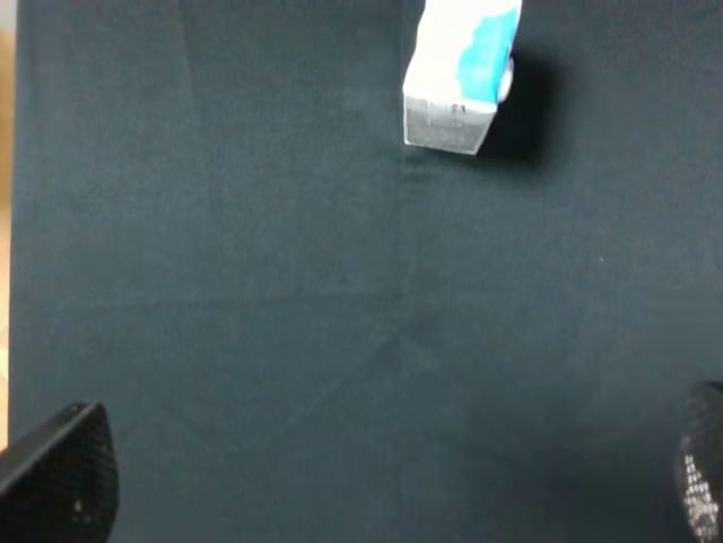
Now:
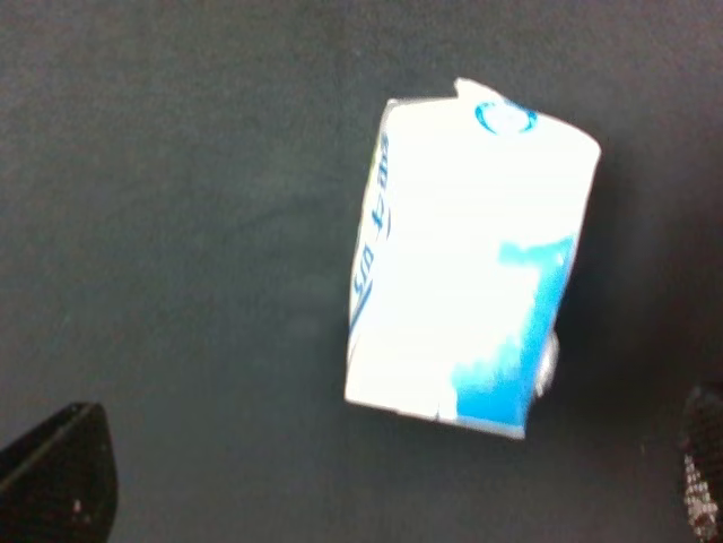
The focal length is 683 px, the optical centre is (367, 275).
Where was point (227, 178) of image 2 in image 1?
[318, 82]
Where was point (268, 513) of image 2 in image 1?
[336, 316]
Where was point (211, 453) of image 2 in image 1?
[299, 270]
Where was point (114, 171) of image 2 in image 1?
[250, 79]
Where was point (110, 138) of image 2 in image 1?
[248, 59]
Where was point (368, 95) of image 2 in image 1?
[407, 29]
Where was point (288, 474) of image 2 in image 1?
[351, 287]
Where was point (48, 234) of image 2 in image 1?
[205, 120]
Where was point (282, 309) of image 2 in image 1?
[350, 168]
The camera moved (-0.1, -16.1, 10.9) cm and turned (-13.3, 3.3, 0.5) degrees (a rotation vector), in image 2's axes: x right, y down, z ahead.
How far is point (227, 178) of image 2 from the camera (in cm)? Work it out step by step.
Same point in image 1: (318, 82)
Lens distortion: small
Without the rotation = (318, 82) rotated by (13.3, -3.3, -0.5) degrees = (268, -106)
Parallax in y = -106 - 178 = -284 px
Pixels from centre = -106 - 275 = -381 px
Depth = (focal length * move down - pixels from centre * move ahead) / parallax = (683 * (-16.1) - (-381) * 10.9) / (-284) = (-10996.3 - (-4152.9)) / (-284) = -6843.4 / (-284) = 24.1 cm
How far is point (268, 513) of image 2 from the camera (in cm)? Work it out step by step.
Same point in image 1: (336, 316)
Lens distortion: small
Without the rotation = (336, 316) rotated by (13.3, -3.3, -0.5) degrees = (295, 156)
Parallax in y = 156 - 513 = -357 px
Pixels from centre = 156 - 275 = -119 px
Depth = (focal length * move down - pixels from centre * move ahead) / parallax = (683 * (-16.1) - (-119) * 10.9) / (-357) = (-10996.3 - (-1297.1)) / (-357) = -9699.2 / (-357) = 27.2 cm
